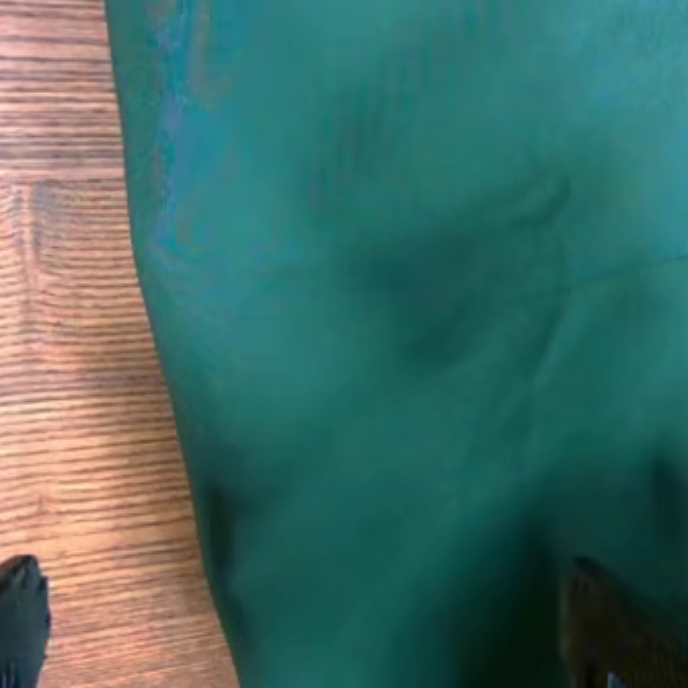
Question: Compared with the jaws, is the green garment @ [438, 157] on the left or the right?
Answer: Easy: right.

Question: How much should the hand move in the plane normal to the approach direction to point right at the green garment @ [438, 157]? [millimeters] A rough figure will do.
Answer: Go 34 mm right and 42 mm up.

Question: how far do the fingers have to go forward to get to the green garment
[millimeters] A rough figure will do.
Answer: The green garment: 106 mm.

